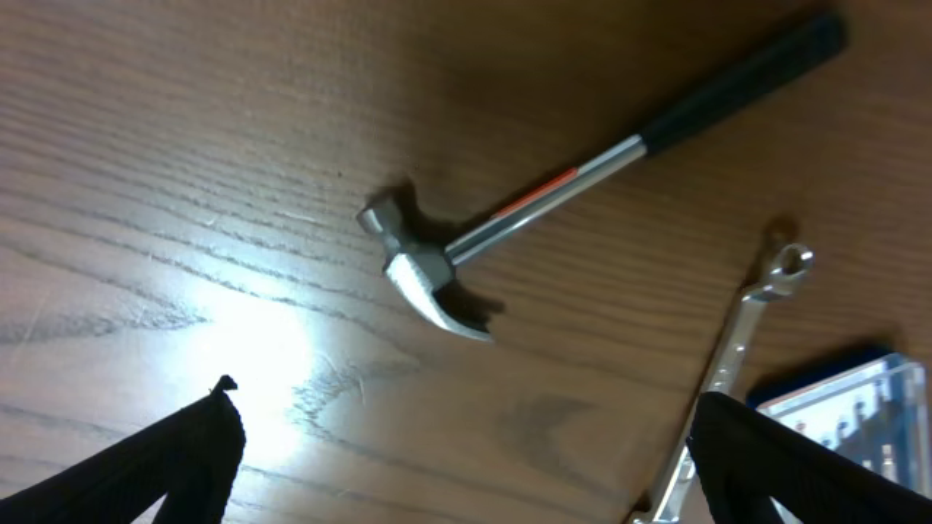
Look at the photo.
If the wrench @ (740, 342) were shoved straight toward the hammer @ (501, 219), which way would it slide in the camera's view, right or left?
Left.
After a horizontal flip of the picture, which one should I tell a viewer is the rightmost, the wrench @ (740, 342) or the hammer @ (501, 219)?
The hammer.
